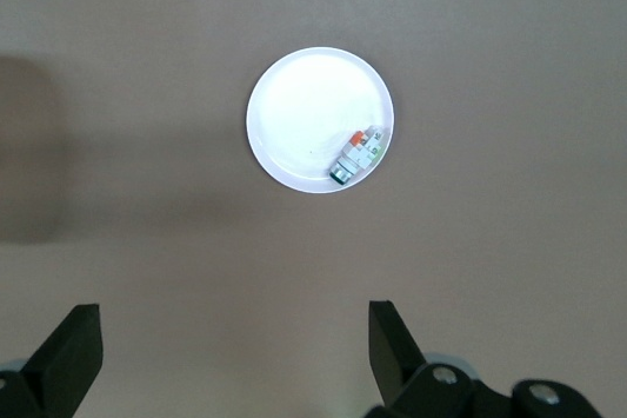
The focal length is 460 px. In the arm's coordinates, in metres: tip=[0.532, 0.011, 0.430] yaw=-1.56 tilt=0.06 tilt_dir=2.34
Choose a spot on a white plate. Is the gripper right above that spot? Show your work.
White plate: at (318, 95)
Spot straight below the gripper: (268, 138)
Gap right in the image ≈ 0.064 m
Gap up in the image ≈ 0.054 m
Image right, in the arm's axes = (cos(yaw), sin(yaw)) = (cos(-1.56), sin(-1.56)) = (0.011, -1.000)
Image up, in the arm's axes = (-sin(yaw), cos(yaw)) = (1.000, 0.011)
Move = gap right * image right + gap up * image up = 0.064 * (0.011, -1.000) + 0.054 * (1.000, 0.011) = (0.055, -0.063) m
Target = tip + move = (0.532, 0.011) + (0.055, -0.063) = (0.587, -0.052) m
Distance to move = sqrt(0.055^2 + (-0.063)^2) = 0.084 m
Lined up (within 0.02 m)? 0.084 >= 0.02, so no
